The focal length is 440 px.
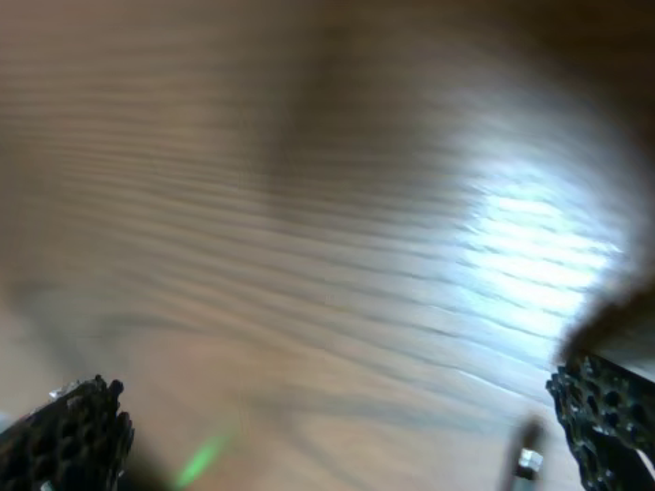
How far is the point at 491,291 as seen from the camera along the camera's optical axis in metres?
0.101

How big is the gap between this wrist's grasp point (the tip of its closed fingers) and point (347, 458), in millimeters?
85

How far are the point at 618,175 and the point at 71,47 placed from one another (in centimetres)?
14.9

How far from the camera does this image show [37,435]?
0.073m

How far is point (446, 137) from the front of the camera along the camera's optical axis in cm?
8.9

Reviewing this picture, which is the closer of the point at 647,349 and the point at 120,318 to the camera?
the point at 647,349

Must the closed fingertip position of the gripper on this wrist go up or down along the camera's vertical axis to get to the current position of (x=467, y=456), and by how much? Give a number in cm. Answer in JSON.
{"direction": "down", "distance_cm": 2.8}

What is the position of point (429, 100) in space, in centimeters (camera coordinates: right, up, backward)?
(2.0, 2.9, -8.7)

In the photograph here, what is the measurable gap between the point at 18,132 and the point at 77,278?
7.2 centimetres

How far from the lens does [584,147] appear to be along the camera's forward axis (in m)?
0.078

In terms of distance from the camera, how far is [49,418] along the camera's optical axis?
0.077m

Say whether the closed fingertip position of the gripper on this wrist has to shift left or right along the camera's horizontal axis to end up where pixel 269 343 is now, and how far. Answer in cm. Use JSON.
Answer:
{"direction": "left", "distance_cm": 1.9}

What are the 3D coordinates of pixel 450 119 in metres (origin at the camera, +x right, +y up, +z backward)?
(0.024, 0.025, -0.087)

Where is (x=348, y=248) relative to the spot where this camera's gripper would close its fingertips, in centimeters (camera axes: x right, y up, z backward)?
(0.7, 3.4, -2.1)

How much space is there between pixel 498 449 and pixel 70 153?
17.4cm

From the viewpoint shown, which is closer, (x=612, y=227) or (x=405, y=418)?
(x=612, y=227)

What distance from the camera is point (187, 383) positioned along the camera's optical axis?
20.5 centimetres

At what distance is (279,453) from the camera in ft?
0.630

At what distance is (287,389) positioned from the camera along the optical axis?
16.4cm

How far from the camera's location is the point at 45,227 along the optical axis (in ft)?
0.663

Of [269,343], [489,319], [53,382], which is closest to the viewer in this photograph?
[489,319]

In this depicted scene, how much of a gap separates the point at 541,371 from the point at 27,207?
21.9cm

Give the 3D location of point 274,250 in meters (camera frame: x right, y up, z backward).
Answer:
(-0.015, -0.001, -0.131)

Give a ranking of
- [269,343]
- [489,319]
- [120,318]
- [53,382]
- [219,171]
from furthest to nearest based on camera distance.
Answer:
[53,382] → [120,318] → [269,343] → [219,171] → [489,319]

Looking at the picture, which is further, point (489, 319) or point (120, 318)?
point (120, 318)

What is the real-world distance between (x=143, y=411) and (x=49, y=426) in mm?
196

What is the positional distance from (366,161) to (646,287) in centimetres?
6.0
